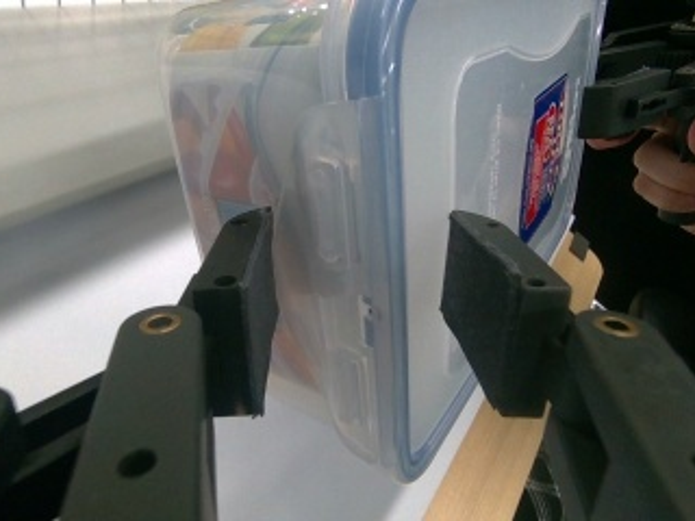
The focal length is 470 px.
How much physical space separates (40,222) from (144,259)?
55mm

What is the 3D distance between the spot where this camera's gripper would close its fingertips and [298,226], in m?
0.023

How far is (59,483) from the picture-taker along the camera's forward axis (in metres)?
0.063

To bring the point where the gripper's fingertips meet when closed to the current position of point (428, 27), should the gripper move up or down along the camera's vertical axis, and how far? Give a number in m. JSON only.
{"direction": "up", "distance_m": 0.050}

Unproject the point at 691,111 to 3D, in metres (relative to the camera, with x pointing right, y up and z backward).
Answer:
(0.163, 0.070, -0.227)

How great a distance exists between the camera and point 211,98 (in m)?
0.125

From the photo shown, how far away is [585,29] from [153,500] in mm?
245

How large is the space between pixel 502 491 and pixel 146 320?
28.4 centimetres

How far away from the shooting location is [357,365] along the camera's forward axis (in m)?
0.130

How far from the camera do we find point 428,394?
0.151 metres

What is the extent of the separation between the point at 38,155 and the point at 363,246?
0.227 metres

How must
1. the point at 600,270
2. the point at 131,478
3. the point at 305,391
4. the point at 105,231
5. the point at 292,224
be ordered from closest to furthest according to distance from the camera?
the point at 131,478
the point at 292,224
the point at 305,391
the point at 105,231
the point at 600,270

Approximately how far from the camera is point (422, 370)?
0.460ft

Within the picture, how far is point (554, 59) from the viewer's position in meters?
0.192

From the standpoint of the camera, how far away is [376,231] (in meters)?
0.104

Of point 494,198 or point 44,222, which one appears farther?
point 44,222

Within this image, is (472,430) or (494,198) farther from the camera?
(472,430)

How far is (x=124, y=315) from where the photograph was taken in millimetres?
233

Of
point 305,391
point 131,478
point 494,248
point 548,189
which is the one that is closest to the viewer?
point 131,478

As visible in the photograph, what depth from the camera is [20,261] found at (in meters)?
0.223

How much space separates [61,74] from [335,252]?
27.3cm

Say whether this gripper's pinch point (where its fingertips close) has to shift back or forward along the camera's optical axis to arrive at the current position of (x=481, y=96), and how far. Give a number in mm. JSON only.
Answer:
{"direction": "forward", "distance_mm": 29}

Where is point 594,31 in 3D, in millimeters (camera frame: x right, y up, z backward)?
(114, 106, -221)

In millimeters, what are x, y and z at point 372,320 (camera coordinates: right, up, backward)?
(6, -15, -117)

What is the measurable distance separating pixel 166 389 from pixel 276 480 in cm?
18.5

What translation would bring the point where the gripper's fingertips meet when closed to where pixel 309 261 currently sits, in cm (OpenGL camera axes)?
(-1.6, 0.2, -1.1)

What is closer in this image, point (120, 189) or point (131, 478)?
point (131, 478)
